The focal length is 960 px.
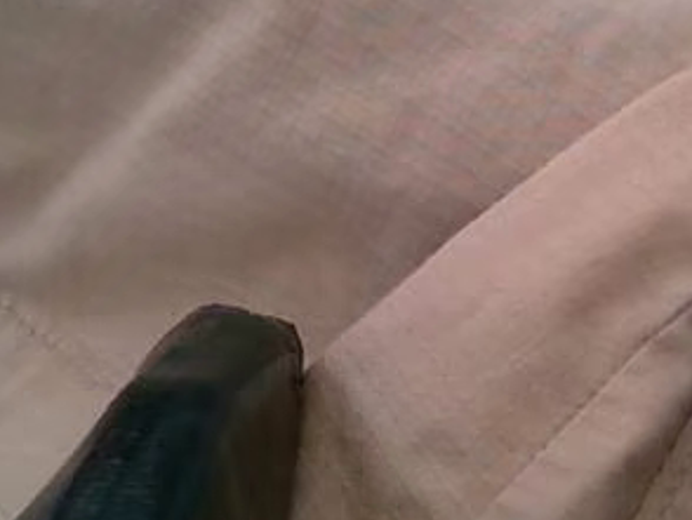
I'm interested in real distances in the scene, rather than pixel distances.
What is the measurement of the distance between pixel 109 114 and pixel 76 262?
1.8 cm

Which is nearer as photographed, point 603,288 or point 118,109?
point 603,288

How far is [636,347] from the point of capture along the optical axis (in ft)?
0.29

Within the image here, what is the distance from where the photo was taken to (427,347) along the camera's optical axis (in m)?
0.09

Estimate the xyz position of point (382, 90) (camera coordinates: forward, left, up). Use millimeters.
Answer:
(106, -4, 19)

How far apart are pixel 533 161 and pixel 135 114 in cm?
4.6

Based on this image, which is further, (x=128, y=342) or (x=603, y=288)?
(x=128, y=342)

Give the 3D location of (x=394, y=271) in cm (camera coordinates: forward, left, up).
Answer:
(10.7, -0.6, -0.1)

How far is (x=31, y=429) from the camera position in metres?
0.11

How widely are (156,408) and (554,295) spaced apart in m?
0.04

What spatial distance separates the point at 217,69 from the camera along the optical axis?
108 mm

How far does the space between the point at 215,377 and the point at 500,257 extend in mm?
31

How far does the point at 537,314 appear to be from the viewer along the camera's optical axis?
0.287ft

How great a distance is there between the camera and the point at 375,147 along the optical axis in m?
0.11

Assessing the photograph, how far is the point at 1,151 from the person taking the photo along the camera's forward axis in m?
0.12

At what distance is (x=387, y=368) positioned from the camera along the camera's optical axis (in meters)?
0.09

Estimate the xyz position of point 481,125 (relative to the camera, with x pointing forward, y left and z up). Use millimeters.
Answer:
(104, -15, 15)

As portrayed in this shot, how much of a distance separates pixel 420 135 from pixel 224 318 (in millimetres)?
29

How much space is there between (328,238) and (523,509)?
1.59 inches

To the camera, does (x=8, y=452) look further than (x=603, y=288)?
Yes

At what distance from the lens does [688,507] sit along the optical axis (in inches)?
3.42
